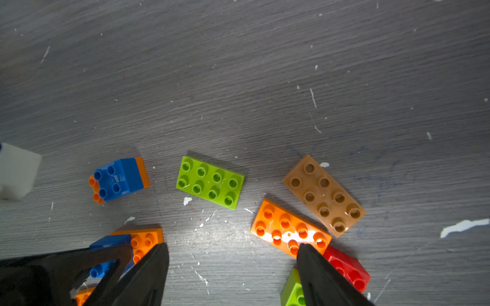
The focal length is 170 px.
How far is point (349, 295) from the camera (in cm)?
6.7
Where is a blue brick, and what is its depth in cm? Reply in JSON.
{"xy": [118, 176], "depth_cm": 16.1}
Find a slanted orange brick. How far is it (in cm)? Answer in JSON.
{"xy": [278, 226], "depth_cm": 15.3}
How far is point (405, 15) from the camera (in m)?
0.133
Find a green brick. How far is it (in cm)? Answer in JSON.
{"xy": [206, 181], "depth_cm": 16.2}
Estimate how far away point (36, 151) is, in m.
0.219
